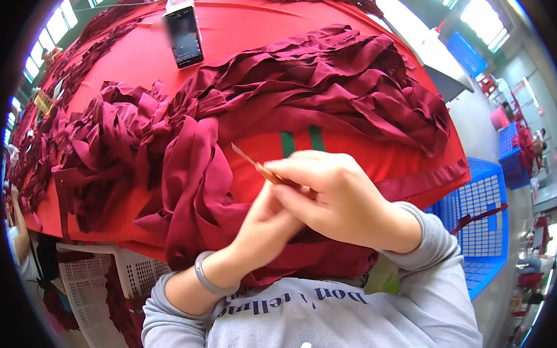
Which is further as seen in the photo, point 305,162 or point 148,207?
point 148,207

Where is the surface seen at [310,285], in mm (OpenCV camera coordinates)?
(47, 170, 246)

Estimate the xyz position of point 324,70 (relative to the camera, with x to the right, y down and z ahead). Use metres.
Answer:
(0.087, -0.200, 0.313)

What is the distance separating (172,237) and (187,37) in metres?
0.419

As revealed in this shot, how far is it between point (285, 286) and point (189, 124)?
280 millimetres

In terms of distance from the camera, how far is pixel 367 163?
0.306m

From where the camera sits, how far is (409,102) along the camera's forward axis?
33.3 cm

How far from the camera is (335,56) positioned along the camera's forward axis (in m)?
0.359

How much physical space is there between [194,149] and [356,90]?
0.342 meters

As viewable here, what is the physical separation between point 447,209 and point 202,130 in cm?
169.4

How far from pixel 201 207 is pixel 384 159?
0.317m

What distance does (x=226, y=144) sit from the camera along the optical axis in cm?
30.2

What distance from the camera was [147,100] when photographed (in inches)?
10.75

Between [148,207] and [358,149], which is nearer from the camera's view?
[148,207]

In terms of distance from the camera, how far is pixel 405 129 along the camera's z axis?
0.319 m

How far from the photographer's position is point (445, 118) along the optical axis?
0.992 feet

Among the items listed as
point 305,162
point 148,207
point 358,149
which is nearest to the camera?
point 305,162

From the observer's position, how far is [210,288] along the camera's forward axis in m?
0.190

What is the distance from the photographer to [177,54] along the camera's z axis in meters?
0.328

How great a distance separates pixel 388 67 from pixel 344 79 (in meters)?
0.179

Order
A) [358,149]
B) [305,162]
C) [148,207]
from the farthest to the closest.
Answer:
[358,149]
[148,207]
[305,162]

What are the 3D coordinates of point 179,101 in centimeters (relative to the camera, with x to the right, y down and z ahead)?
(-18.7, -13.7, 29.5)
